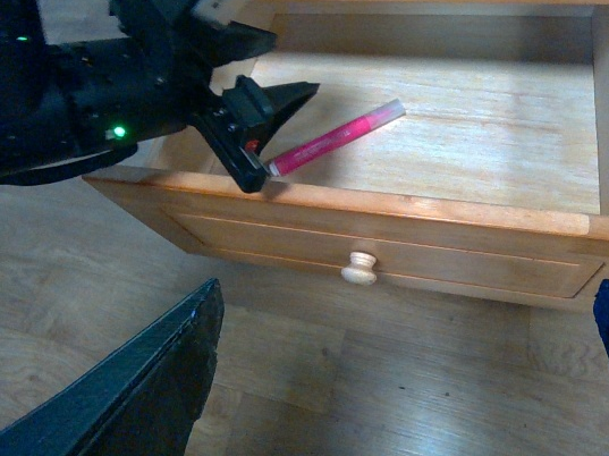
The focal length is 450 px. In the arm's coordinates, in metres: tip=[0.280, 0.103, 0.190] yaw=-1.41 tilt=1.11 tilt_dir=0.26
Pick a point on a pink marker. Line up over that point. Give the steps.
Pink marker: pixel (361, 126)
Going straight down, the gripper lands at: (445, 447)
Error right in the image ≈ -0.050 m
Error up in the image ≈ 0.232 m
Image right, in the arm's axes = (cos(yaw), sin(yaw)) = (cos(-1.41), sin(-1.41)) = (0.160, -0.987)
Image up, in the arm's axes = (-sin(yaw), cos(yaw)) = (0.987, 0.160)
Move = error right × image right + error up × image up = -0.050 × (0.160, -0.987) + 0.232 × (0.987, 0.160) = (0.221, 0.086) m
Goal = tip + move = (0.280, 0.103) + (0.221, 0.086) = (0.501, 0.189) m
Length of the move = √(0.221² + 0.086²) = 0.237 m
Lined up before the move (within 0.02 m)? 0.237 ≥ 0.02, so no
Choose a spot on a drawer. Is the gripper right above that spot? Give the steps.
Drawer: pixel (507, 190)
Going straight down, the gripper lands at: (445, 447)
Error right in the image ≈ 0.068 m
Error up in the image ≈ 0.163 m
Image right, in the arm's axes = (cos(yaw), sin(yaw)) = (cos(-1.41), sin(-1.41)) = (0.160, -0.987)
Image up, in the arm's axes = (-sin(yaw), cos(yaw)) = (0.987, 0.160)
Move = error right × image right + error up × image up = 0.068 × (0.160, -0.987) + 0.163 × (0.987, 0.160) = (0.172, -0.041) m
Goal = tip + move = (0.280, 0.103) + (0.172, -0.041) = (0.452, 0.062) m
Length of the move = √(0.172² + (-0.041)²) = 0.177 m
Lined up (within 0.02 m)? 0.177 ≥ 0.02, so no
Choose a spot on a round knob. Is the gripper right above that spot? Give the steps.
Round knob: pixel (358, 273)
Going straight down, the gripper lands at: (445, 447)
Error right in the image ≈ -0.044 m
Error up in the image ≈ 0.082 m
Image right, in the arm's axes = (cos(yaw), sin(yaw)) = (cos(-1.41), sin(-1.41)) = (0.160, -0.987)
Image up, in the arm's axes = (-sin(yaw), cos(yaw)) = (0.987, 0.160)
Move = error right × image right + error up × image up = -0.044 × (0.160, -0.987) + 0.082 × (0.987, 0.160) = (0.074, 0.057) m
Goal = tip + move = (0.280, 0.103) + (0.074, 0.057) = (0.354, 0.160) m
Length of the move = √(0.074² + 0.057²) = 0.093 m
Lined up (within 0.02 m)? 0.093 ≥ 0.02, so no
